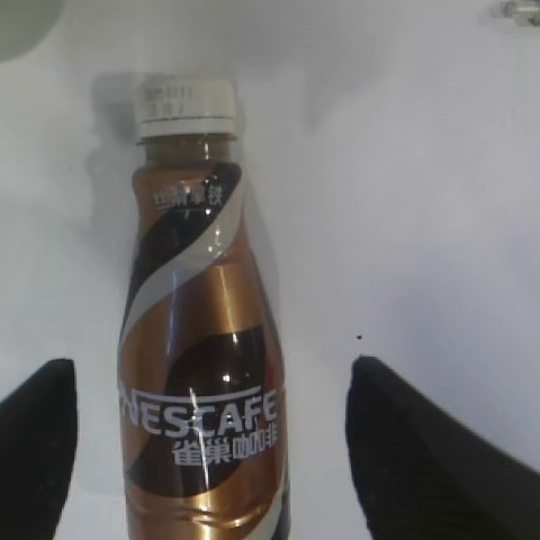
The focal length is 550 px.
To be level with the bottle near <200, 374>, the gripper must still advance 42 millimeters.
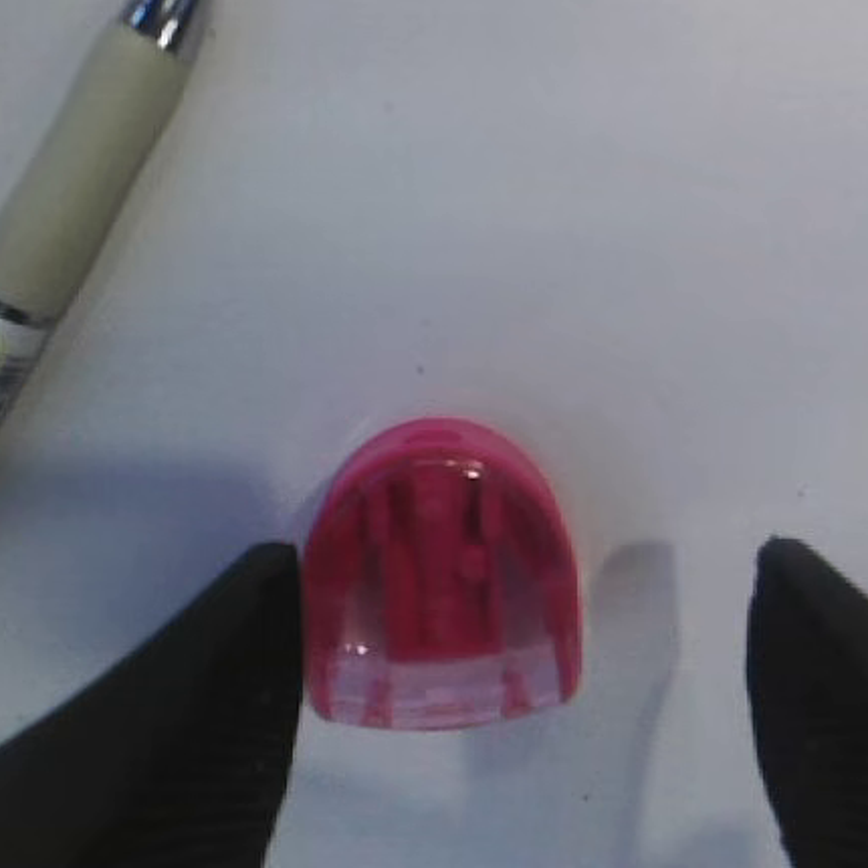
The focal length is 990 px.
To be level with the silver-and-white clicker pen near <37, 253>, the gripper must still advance 20 millimeters.
